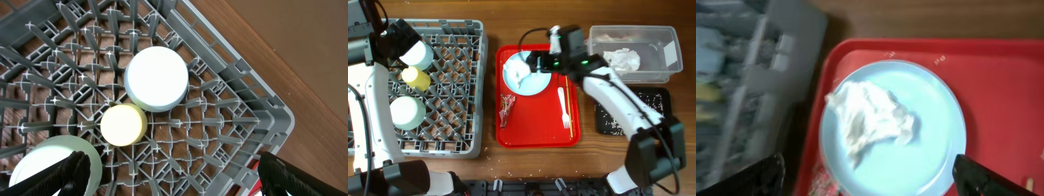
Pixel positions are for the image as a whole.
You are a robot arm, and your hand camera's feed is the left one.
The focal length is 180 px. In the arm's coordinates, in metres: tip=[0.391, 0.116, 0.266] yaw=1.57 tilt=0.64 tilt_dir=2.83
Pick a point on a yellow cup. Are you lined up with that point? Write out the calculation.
Yellow cup: at (124, 125)
Going straight down, the gripper lands at: (143, 134)
Error right in the picture: about -0.032 m
Error up in the picture: about 0.017 m
Picture right, in the arm's axes = (cos(yaw), sin(yaw)) = (cos(1.57), sin(1.57)) = (0.001, 1.000)
Picture up, in the arm's axes = (-sin(yaw), cos(yaw)) = (-1.000, 0.001)
Move = error right * picture right + error up * picture up = -0.032 * (0.001, 1.000) + 0.017 * (-1.000, 0.001) = (-0.017, -0.032) m
Target = tip + move = (0.391, 0.116) + (-0.017, -0.032) = (0.374, 0.084) m
Length of the move = sqrt((-0.017)^2 + (-0.032)^2) = 0.036 m
Lined up (within 0.02 m)? 0.036 >= 0.02, so no
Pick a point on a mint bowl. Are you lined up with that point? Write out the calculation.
Mint bowl: at (156, 78)
Going straight down, the gripper lands at: (143, 134)
Error right in the picture: about 0.013 m
Error up in the picture: about 0.093 m
Picture right, in the arm's axes = (cos(yaw), sin(yaw)) = (cos(1.57), sin(1.57)) = (0.001, 1.000)
Picture up, in the arm's axes = (-sin(yaw), cos(yaw)) = (-1.000, 0.001)
Move = error right * picture right + error up * picture up = 0.013 * (0.001, 1.000) + 0.093 * (-1.000, 0.001) = (-0.093, 0.013) m
Target = tip + move = (0.391, 0.116) + (-0.093, 0.013) = (0.298, 0.129) m
Length of the move = sqrt((-0.093)^2 + 0.013^2) = 0.094 m
Lined up (within 0.02 m)? 0.094 >= 0.02, so no
